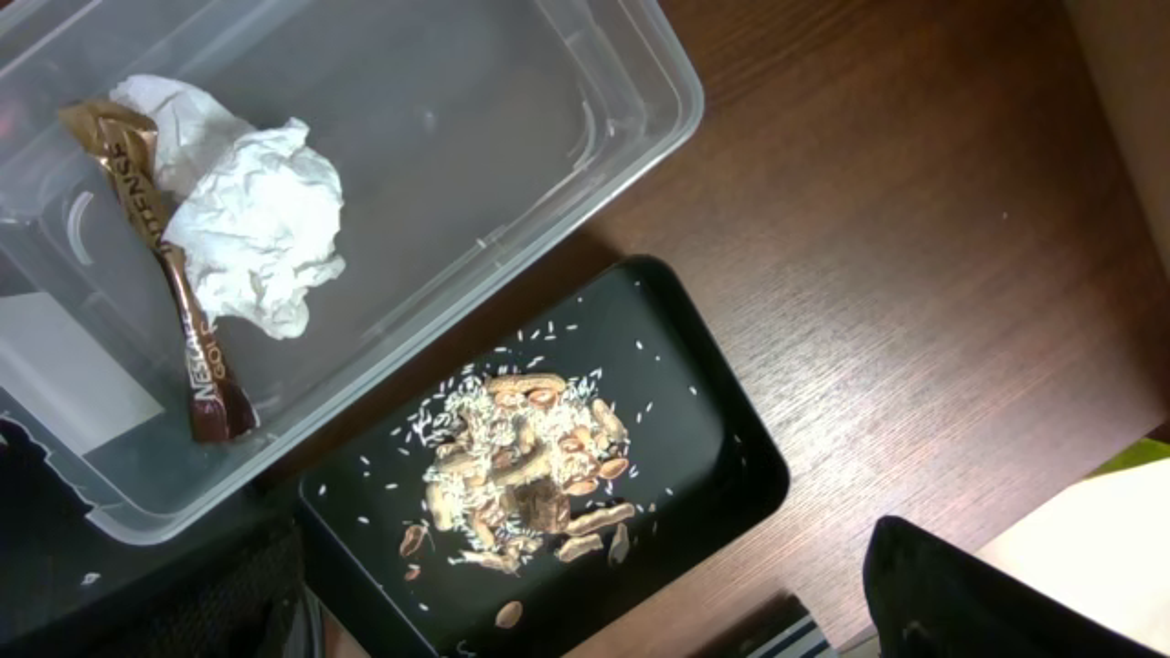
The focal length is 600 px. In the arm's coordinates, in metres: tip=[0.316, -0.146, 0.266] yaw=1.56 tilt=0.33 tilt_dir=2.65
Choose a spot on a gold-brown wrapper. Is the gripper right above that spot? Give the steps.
Gold-brown wrapper: at (116, 134)
Spot straight below the gripper: (511, 320)
Error right in the image ≈ -0.183 m
Error up in the image ≈ 0.096 m
Image right, in the arm's axes = (cos(yaw), sin(yaw)) = (cos(1.56), sin(1.56)) = (0.011, 1.000)
Image up, in the arm's axes = (-sin(yaw), cos(yaw)) = (-1.000, 0.011)
Move = error right × image right + error up × image up = -0.183 × (0.011, 1.000) + 0.096 × (-1.000, 0.011) = (-0.098, -0.182) m
Goal = tip + move = (0.316, -0.146) + (-0.098, -0.182) = (0.218, -0.328) m
Distance to move = √((-0.098)² + (-0.182)²) = 0.207 m
Lined up (within 0.02 m)? 0.207 ≥ 0.02, so no
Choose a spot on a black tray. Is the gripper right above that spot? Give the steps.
Black tray: at (704, 456)
Spot straight below the gripper: (511, 320)
Error right in the image ≈ 0.128 m
Error up in the image ≈ -0.094 m
Image right, in the arm's axes = (cos(yaw), sin(yaw)) = (cos(1.56), sin(1.56)) = (0.011, 1.000)
Image up, in the arm's axes = (-sin(yaw), cos(yaw)) = (-1.000, 0.011)
Move = error right × image right + error up × image up = 0.128 × (0.011, 1.000) + (-0.094) × (-1.000, 0.011) = (0.095, 0.127) m
Goal = tip + move = (0.316, -0.146) + (0.095, 0.127) = (0.411, -0.019) m
Distance to move = √(0.095² + 0.127²) = 0.159 m
Lined up (within 0.02 m)? 0.159 ≥ 0.02, so no
